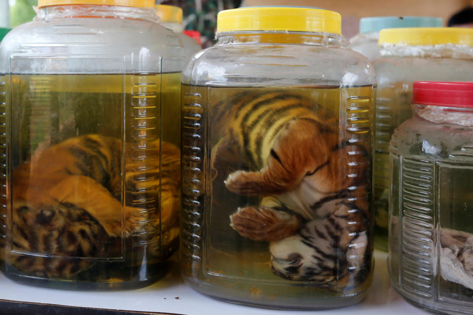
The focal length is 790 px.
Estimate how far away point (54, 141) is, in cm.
79.2
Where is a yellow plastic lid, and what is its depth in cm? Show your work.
Position in the image: (278, 20)
Opposite edges: (217, 19), (340, 20)
Size in the image = √((340 − 217)² + (20 − 19)²) = 123 px
True size ≈ 11.9 cm
Distance from the camera = focal length × true size ÷ size in the image = 790 × 11.9 ÷ 123 = 76.4 cm
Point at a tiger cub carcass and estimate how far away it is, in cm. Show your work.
Position in the image: (297, 186)
Opposite edges: (253, 94), (345, 282)
Size in the image = √((345 − 253)² + (282 − 94)²) = 209 px
True size ≈ 19.9 cm
Distance from the camera = focal length × true size ÷ size in the image = 790 × 19.9 ÷ 209 = 75.2 cm
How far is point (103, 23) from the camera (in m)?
0.795
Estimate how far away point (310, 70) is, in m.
0.752
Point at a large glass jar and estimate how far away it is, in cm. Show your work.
Position in the image: (276, 162)
Opposite edges: (276, 9), (279, 307)
Size in the image = √((279 − 276)² + (307 − 9)²) = 298 px
True size ≈ 28.7 cm
Distance from the camera = focal length × true size ÷ size in the image = 790 × 28.7 ÷ 298 = 76.1 cm
